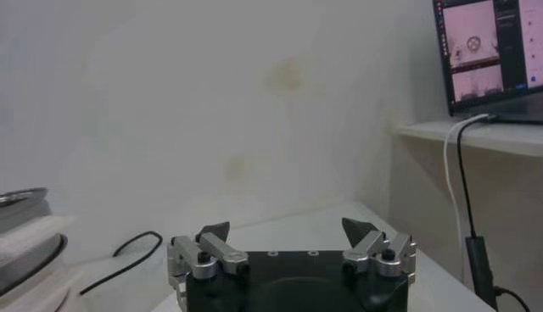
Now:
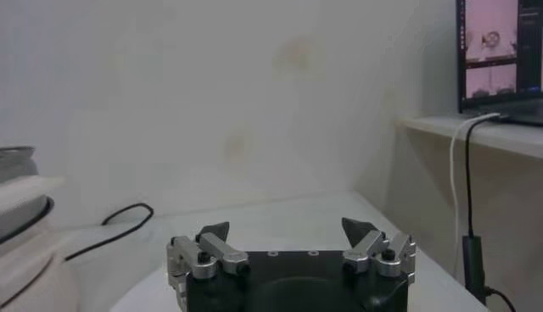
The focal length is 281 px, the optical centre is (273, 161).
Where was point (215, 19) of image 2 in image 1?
[207, 50]
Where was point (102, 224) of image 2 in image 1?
[113, 255]
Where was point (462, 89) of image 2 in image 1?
[451, 93]
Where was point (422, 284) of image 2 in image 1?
[427, 289]
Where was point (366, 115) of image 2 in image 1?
[361, 126]
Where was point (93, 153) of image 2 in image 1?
[101, 186]
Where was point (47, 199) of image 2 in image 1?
[61, 237]
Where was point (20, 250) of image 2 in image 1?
[38, 288]
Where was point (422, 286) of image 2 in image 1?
[428, 291]
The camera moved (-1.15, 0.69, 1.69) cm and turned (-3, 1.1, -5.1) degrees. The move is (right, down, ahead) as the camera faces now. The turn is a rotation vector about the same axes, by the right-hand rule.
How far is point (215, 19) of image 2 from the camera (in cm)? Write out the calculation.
In image 1: (207, 50)
Lens distortion: small
With the camera's turn undone = (207, 50) rotated by (3, -1.1, 5.1) degrees = (211, 26)
Parallax in y = 26 - 19 = 7 px, too small to triangulate
Depth by eye: about 55.5 cm
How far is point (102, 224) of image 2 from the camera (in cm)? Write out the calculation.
In image 1: (113, 255)
Lens distortion: small
With the camera's turn undone = (113, 255) rotated by (3, -1.1, 5.1) degrees = (101, 225)
Parallax in x = 101 - 102 = -1 px, too small to triangulate
Depth by eye: about 62.4 cm
